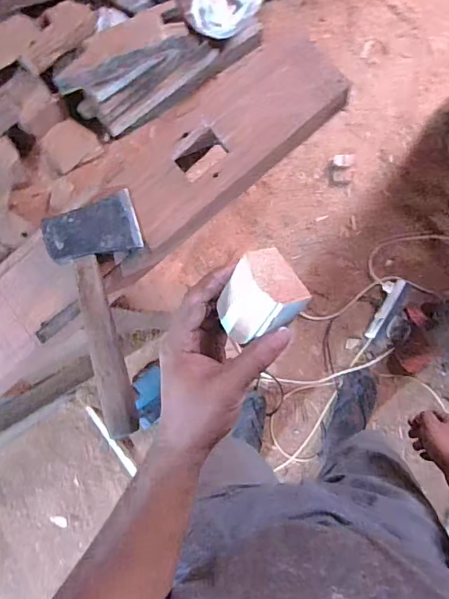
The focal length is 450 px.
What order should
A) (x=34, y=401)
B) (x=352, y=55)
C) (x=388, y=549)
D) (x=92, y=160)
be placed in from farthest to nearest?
(x=352, y=55)
(x=92, y=160)
(x=34, y=401)
(x=388, y=549)

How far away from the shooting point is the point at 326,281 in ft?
4.625

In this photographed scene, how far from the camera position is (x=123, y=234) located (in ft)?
1.749

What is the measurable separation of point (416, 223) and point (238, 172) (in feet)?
3.387

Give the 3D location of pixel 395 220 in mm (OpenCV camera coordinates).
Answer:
(525, -240, 1387)

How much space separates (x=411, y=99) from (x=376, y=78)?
0.430ft

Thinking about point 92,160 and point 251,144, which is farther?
point 92,160

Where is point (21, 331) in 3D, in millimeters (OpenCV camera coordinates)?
(-248, 39, 553)

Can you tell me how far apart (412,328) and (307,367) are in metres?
0.329

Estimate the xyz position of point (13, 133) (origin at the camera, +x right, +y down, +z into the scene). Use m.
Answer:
(-0.523, -0.411, 1.122)

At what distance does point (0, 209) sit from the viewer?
3.875ft

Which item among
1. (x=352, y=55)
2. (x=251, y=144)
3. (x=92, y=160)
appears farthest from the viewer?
(x=352, y=55)

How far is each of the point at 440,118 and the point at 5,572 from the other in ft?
6.288

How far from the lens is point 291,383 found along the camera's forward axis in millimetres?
1348

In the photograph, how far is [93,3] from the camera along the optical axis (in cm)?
111.8

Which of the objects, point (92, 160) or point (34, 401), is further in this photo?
point (92, 160)

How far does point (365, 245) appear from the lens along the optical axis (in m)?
1.403

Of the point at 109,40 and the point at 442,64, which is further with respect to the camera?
the point at 442,64

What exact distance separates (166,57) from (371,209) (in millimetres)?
743

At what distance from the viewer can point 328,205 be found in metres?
1.419

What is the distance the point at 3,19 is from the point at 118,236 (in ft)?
2.585

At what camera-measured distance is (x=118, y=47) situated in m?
1.180

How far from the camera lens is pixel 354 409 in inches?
52.89
